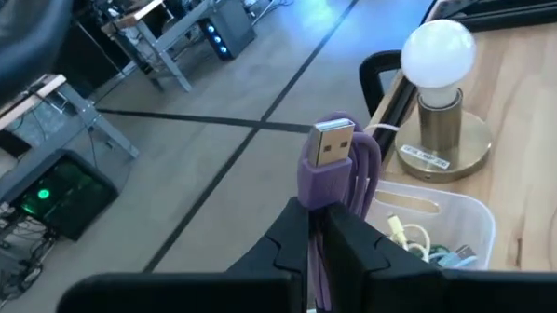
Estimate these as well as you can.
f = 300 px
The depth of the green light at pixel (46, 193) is 2.2 metres.
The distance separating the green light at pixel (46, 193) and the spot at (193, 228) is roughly 1.3 metres.
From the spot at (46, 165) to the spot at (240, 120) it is 1.4 metres.
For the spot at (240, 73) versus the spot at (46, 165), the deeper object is the spot at (240, 73).
